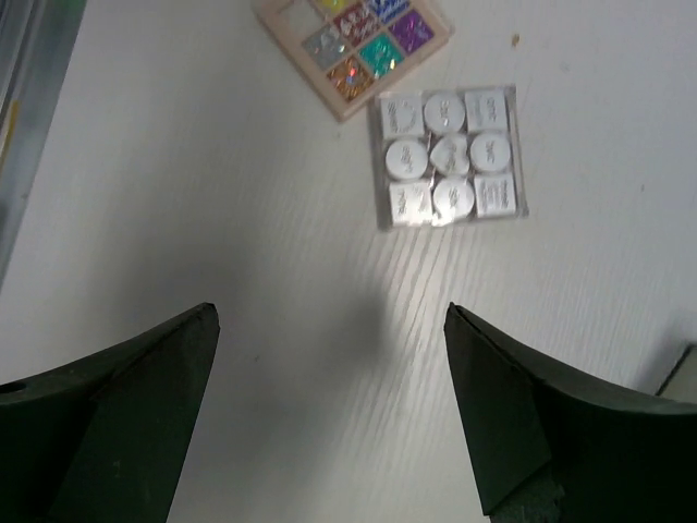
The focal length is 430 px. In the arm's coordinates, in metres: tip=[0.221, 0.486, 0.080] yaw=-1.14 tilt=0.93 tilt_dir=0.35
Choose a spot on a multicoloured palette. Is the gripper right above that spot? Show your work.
Multicoloured palette: pixel (352, 46)
Where the gripper would land: (324, 306)
Offset right in the picture ≈ 0.013 m
Offset up in the picture ≈ 0.126 m
Picture right, in the arm's axes = (cos(yaw), sin(yaw)) = (cos(-1.14), sin(-1.14)) = (0.418, -0.909)
Picture up, in the arm's axes = (-sin(yaw), cos(yaw)) = (0.909, 0.418)
Move = offset right · picture right + offset up · picture up = 0.013 · (0.418, -0.909) + 0.126 · (0.909, 0.418) = (0.120, 0.041) m
Goal = tip + move = (0.221, 0.486) + (0.120, 0.041) = (0.341, 0.527) m
Distance to move = √(0.120² + 0.041²) = 0.127 m
Lined up (within 0.02 m)? 0.127 ≥ 0.02, so no
